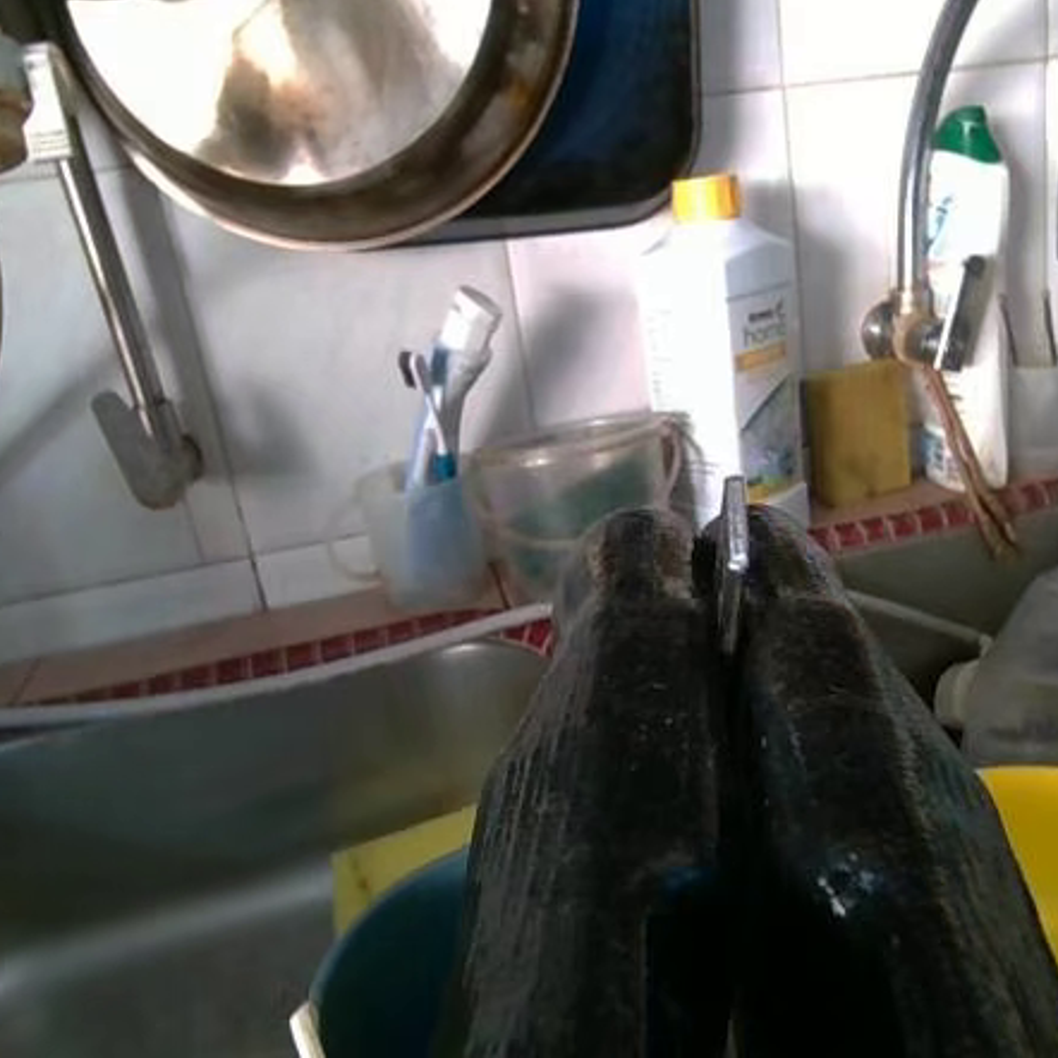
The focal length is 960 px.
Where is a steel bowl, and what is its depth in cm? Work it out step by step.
Pixel: (336, 75)
Edge pixels: (82, 78), (558, 78)
Apparent size = 558 - 82 = 476 px
Physical size ≈ 24.1 cm
Depth = focal length · physical size / apparent size = 960 · 24.1 / 476 = 48.6 cm
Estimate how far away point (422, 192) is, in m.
0.531
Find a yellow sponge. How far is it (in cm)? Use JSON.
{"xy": [367, 867], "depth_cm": 55.8}
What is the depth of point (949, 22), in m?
0.562
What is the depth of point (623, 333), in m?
0.638
